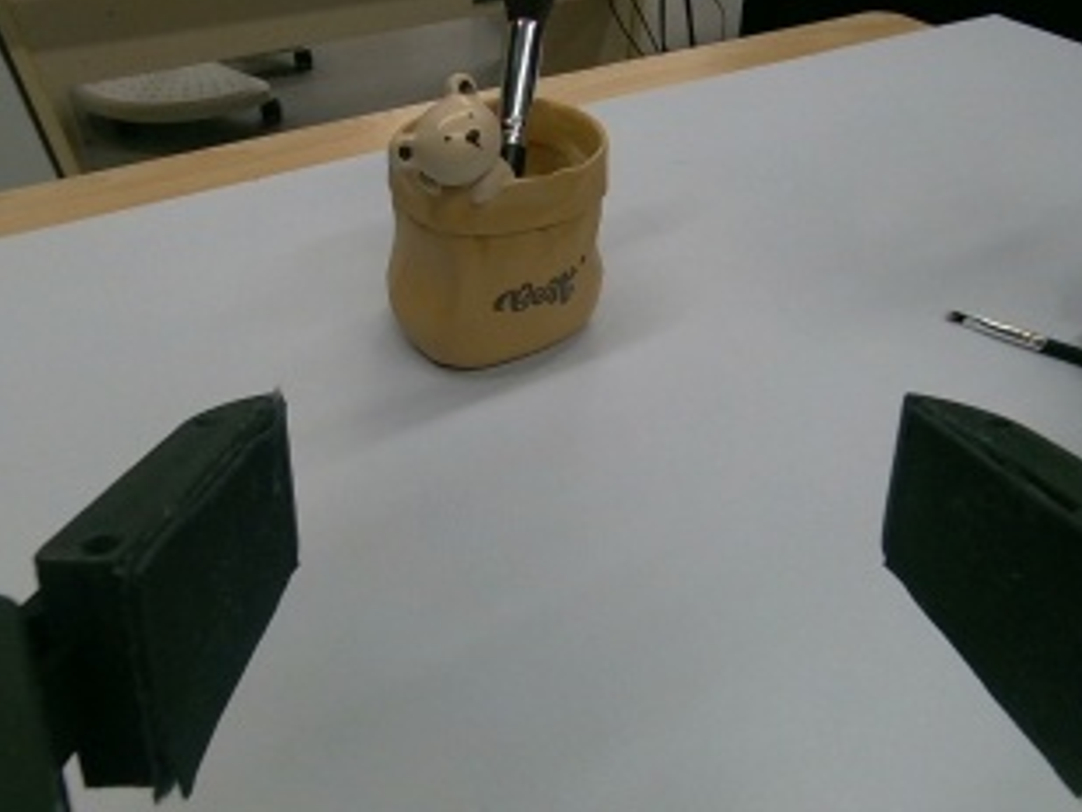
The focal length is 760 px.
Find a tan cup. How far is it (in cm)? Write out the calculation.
Pixel: (491, 267)
Opposite edges: (397, 232), (597, 232)
Size in pixels = 597 − 397 = 200 px
Real size ≈ 7.3 cm
Depth = focal length × real size ÷ size in pixels = 760 × 7.3 ÷ 200 = 27.7 cm
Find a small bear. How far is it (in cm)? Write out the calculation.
Pixel: (446, 152)
Opposite edges: (425, 116), (504, 186)
Size in pixels = √((504 − 425)² + (186 − 116)²) = 106 px
Real size ≈ 3.3 cm
Depth = focal length × real size ÷ size in pixels = 760 × 3.3 ÷ 106 = 23.7 cm
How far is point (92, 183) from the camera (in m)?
0.444
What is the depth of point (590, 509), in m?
0.248
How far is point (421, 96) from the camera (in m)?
1.965
